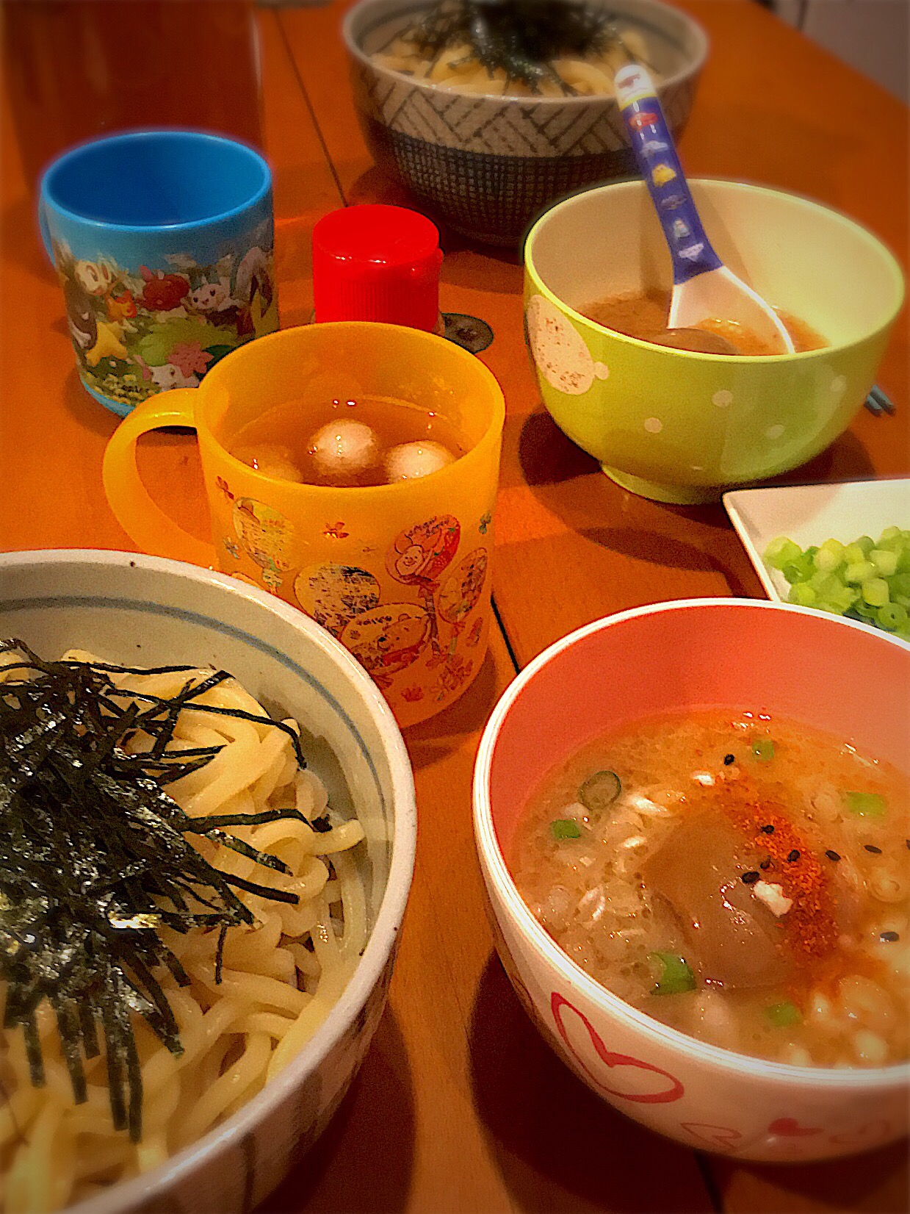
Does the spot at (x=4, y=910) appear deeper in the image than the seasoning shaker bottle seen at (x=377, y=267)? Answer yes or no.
no
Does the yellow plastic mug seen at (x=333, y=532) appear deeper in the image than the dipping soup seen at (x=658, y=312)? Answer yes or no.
no
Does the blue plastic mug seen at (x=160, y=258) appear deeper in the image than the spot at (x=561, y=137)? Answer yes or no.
no
